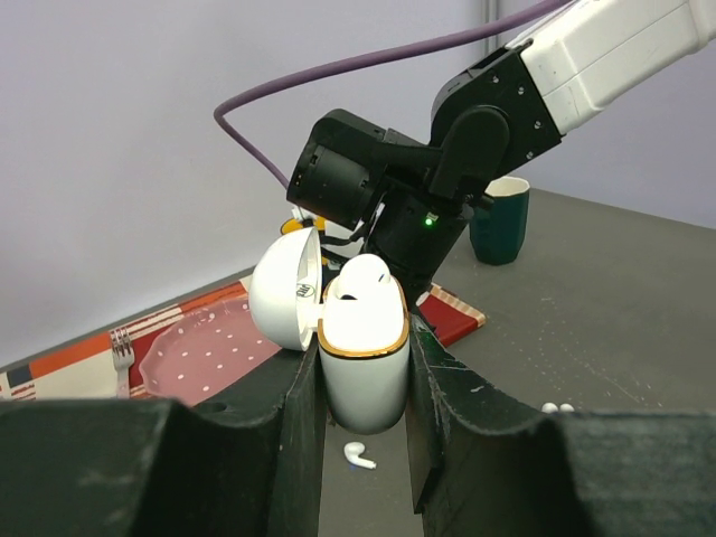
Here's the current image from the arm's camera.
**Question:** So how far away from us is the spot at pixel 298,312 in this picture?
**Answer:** approx. 10.4 cm

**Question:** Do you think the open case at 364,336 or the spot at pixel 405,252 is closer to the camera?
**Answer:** the open case at 364,336

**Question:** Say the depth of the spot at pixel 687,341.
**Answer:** approx. 46.0 cm

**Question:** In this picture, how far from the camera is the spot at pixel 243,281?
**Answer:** approx. 66.4 cm

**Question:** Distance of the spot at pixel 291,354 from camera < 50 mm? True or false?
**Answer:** false

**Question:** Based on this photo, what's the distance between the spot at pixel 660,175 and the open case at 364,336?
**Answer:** approx. 83.7 cm

